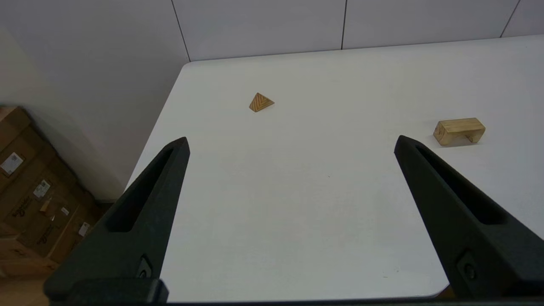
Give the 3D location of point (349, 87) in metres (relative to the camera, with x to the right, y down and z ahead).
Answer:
(0.157, -0.149, 0.584)

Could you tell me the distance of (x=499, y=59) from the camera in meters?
0.634

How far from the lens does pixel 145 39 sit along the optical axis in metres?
0.684

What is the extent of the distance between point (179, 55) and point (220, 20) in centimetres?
14.7

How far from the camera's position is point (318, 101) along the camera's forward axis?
55.3cm

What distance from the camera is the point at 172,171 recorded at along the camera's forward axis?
0.101m

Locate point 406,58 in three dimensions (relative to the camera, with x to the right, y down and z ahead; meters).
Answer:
(0.315, -0.237, 0.658)

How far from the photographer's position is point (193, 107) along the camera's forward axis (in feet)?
1.860

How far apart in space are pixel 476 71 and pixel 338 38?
31.9 cm

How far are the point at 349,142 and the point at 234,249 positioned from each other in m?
0.255

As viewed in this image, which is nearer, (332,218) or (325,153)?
(332,218)

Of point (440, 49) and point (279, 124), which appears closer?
point (279, 124)

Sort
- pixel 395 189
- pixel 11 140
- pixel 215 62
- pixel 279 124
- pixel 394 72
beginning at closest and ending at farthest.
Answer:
pixel 395 189, pixel 279 124, pixel 394 72, pixel 215 62, pixel 11 140

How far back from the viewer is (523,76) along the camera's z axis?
1.888 feet

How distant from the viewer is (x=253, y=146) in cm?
47.1

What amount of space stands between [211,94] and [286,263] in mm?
406

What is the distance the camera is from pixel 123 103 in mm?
824

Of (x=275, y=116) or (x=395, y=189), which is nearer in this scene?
(x=395, y=189)

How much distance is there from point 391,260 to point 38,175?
1.124 meters

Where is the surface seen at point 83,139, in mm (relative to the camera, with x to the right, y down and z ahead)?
(-665, -60, 940)

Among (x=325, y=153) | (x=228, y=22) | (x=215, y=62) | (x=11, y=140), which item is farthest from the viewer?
(x=11, y=140)

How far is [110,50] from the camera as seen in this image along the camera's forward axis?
704 mm

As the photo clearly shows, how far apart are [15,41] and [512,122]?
111.9 centimetres
